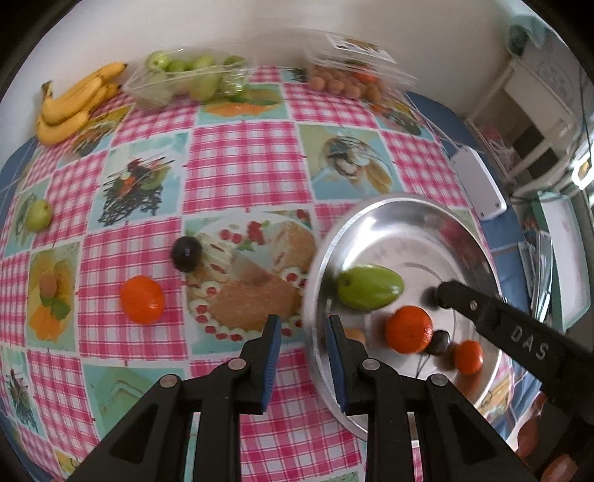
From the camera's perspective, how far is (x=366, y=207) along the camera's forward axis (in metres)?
0.179

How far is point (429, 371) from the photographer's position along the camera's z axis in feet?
0.579

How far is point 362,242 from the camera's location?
0.198 m

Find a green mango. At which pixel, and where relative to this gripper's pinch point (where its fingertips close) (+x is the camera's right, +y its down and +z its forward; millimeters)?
[369, 287], offset (50, -15, 29)

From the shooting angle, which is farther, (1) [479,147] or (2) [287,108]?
(1) [479,147]

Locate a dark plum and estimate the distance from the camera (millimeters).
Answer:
(186, 254), 151 millimeters

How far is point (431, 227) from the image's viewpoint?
21.5cm

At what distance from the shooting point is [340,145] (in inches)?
9.59

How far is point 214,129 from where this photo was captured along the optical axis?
0.220 meters

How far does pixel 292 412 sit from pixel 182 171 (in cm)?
24.3

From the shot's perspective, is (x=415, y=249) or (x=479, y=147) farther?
(x=479, y=147)

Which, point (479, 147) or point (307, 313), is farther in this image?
point (479, 147)

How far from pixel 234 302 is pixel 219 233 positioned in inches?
2.37

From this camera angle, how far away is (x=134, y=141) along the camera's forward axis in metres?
0.198

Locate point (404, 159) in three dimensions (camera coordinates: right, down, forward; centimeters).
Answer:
(13.8, -13.5, 26.1)

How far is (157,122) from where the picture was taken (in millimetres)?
211

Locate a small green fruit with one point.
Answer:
(38, 215)

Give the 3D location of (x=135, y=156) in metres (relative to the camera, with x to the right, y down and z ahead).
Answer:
(-0.192, -0.121, 0.193)

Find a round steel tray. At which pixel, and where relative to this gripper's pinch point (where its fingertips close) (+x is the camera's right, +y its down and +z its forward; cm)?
(390, 215), offset (8.4, -7.7, 6.9)

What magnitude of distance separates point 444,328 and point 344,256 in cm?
13.5

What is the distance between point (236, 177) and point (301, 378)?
18.9 cm
